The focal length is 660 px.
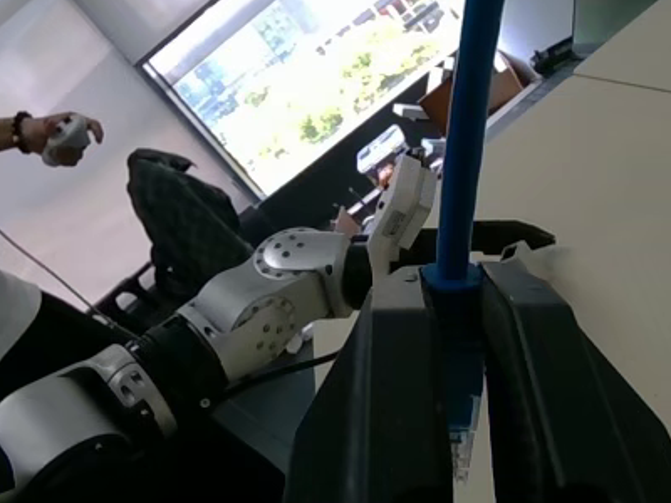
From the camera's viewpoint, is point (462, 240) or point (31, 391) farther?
point (31, 391)

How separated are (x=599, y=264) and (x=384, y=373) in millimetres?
369

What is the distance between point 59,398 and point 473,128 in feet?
1.05

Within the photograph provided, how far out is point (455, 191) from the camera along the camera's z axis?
87 mm

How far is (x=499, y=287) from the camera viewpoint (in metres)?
0.08

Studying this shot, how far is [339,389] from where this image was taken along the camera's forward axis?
0.236ft

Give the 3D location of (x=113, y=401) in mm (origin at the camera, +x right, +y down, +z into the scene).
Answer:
(-115, 78, 354)

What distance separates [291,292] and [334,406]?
0.34 metres

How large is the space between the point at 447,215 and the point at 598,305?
317 mm

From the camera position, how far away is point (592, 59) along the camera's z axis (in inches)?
26.57

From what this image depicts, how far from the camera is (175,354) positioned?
1.230 ft

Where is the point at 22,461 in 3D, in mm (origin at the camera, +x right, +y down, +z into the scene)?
(-148, 100, 327)

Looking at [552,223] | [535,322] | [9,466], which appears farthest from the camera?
[552,223]

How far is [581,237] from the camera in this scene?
43.2 cm

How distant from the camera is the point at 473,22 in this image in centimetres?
7.8

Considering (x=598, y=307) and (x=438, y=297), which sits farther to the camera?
(x=598, y=307)

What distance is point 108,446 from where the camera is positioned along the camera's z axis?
338 mm

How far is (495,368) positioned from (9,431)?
1.048ft

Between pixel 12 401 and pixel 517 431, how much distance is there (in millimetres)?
334

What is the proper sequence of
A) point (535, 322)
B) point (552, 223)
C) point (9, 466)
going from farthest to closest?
point (552, 223) → point (9, 466) → point (535, 322)

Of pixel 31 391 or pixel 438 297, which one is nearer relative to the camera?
pixel 438 297

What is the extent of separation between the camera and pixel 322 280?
1.371ft

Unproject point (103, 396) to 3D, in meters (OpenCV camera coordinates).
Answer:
(-0.120, 0.075, 0.355)
